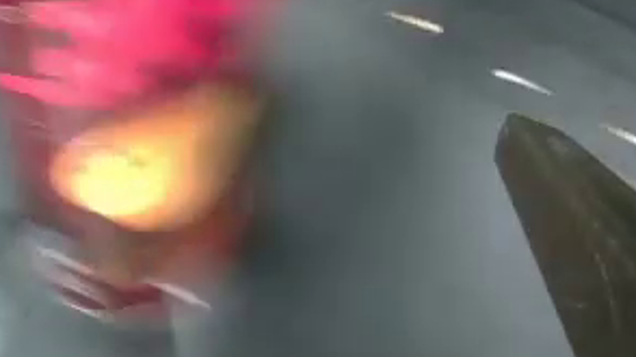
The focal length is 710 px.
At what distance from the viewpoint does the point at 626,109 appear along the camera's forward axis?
0.242 metres

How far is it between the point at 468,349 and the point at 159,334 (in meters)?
0.098

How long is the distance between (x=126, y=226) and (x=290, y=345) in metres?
0.088

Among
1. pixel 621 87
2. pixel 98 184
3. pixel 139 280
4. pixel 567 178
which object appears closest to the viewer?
pixel 567 178

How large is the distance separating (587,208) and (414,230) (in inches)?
6.04

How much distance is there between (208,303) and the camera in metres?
0.228

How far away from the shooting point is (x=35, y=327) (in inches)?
8.36

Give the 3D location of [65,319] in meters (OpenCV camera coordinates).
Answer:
(-0.080, 0.045, 0.216)

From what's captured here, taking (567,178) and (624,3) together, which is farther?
(624,3)

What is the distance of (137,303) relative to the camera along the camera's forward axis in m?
0.197

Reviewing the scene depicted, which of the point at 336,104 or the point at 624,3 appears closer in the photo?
the point at 624,3

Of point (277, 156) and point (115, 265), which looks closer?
point (115, 265)

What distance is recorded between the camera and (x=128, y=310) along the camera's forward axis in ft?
0.671

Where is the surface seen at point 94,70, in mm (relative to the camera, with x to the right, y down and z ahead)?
(-39, -19, 118)

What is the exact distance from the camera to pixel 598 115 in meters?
0.249

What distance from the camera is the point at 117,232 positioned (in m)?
0.161

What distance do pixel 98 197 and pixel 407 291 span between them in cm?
12.7

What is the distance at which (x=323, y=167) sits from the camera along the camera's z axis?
26.4 centimetres

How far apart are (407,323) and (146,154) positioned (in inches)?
5.08

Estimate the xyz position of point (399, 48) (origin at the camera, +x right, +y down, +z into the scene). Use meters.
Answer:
(0.029, -0.049, 0.277)

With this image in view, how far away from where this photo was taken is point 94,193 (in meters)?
0.148

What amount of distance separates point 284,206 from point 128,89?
0.135 meters

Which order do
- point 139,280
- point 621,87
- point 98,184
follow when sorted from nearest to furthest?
point 98,184
point 139,280
point 621,87
